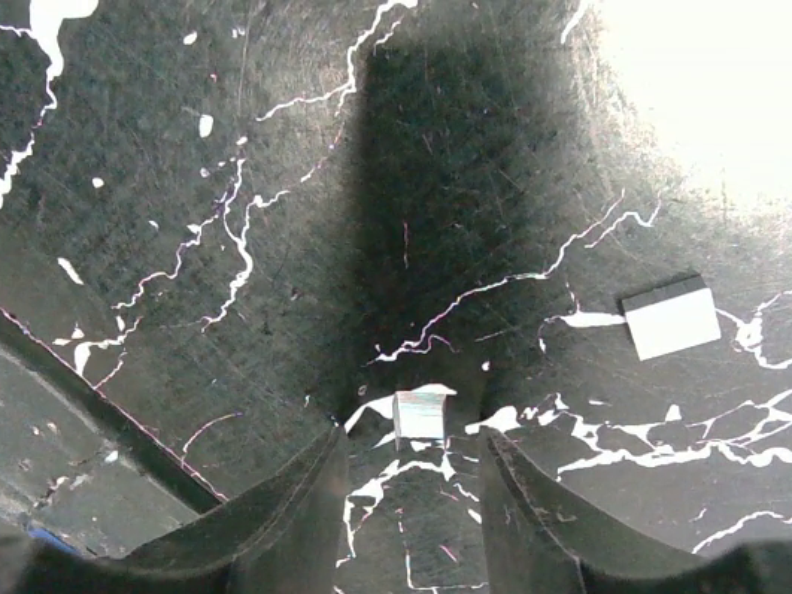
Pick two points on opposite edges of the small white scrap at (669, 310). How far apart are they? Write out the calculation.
True span: about 1.4 cm
Opposite edges: (663, 288), (682, 350)
Span in the image = sqrt((682 - 663)^2 + (350 - 288)^2) = 65 px
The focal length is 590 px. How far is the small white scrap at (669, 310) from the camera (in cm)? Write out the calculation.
Depth = focal length * true span / span in the image = 590 * 1.4 / 65 = 12.7 cm
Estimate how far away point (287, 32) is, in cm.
10.4
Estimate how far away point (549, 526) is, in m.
0.085
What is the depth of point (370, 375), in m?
0.145
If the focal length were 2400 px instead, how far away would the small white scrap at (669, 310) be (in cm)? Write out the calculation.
Depth = focal length * true span / span in the image = 2400 * 1.4 / 65 = 51.7 cm
